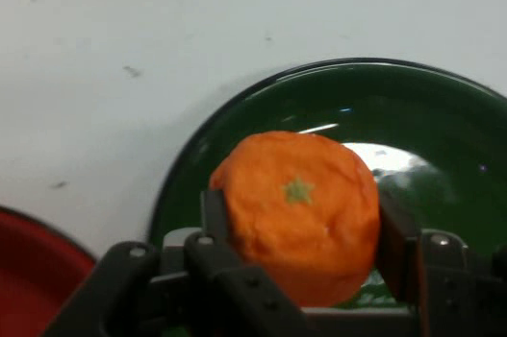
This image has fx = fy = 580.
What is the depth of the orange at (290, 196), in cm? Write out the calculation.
True size ≈ 5.1 cm
Opposite edges: (234, 147), (371, 268)
Apparent size = √((371 − 234)² + (268 − 147)²) = 183 px
Depth = focal length × true size / apparent size = 580 × 5.1 / 183 = 16.2 cm
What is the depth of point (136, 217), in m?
0.313
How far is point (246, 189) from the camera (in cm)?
16.3
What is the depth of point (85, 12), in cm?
36.3
